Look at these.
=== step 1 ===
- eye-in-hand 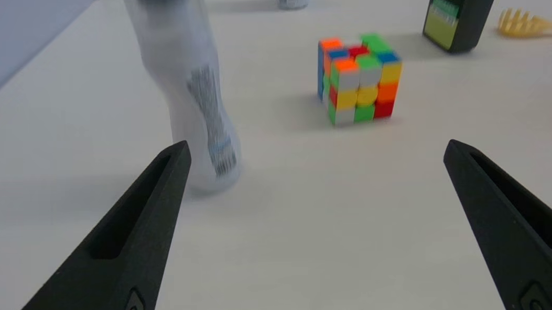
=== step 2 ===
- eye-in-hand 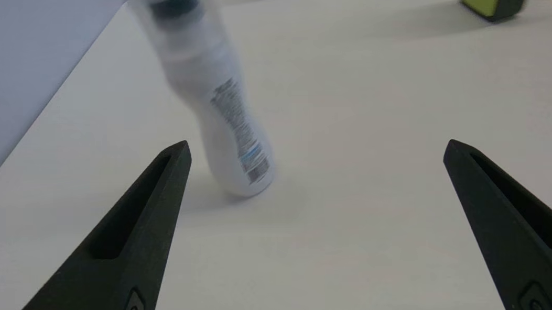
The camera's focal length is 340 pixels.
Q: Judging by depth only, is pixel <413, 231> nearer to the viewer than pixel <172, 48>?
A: No
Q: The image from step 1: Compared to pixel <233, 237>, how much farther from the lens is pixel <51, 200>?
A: I'd say 38 millimetres.
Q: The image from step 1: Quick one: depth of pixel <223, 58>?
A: Maybe 413 millimetres.
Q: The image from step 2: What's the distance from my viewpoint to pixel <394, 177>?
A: I'd say 244 millimetres.
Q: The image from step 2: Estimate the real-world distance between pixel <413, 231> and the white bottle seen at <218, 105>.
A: Somewhere around 147 millimetres.
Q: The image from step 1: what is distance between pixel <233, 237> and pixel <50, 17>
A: Straight line: 448 millimetres.
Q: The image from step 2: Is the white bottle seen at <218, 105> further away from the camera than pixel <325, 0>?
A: No
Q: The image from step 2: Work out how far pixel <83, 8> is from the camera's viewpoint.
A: Approximately 501 millimetres.
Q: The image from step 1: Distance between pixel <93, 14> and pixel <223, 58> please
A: They're about 275 millimetres apart.
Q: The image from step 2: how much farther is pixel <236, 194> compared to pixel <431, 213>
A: Roughly 39 millimetres farther from the camera.
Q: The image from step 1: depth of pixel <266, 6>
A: Around 525 millimetres.
